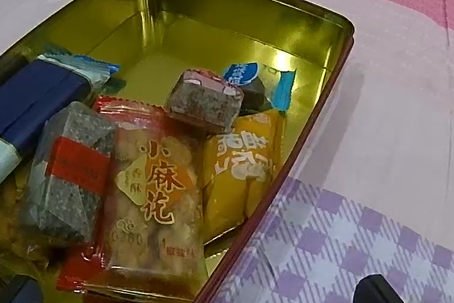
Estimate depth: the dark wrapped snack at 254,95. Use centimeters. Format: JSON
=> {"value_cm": 20.9}
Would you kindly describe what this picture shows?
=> An open gold-coloured tin holds several wrapped snacks, resting on a pale pink surface with a purple and white checked pattern.
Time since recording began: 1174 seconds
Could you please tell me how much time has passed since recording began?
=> 1174 seconds
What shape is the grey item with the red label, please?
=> A rectangular block
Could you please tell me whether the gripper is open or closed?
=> The gripper is open.
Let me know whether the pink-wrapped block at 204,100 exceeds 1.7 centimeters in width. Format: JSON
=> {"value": true}
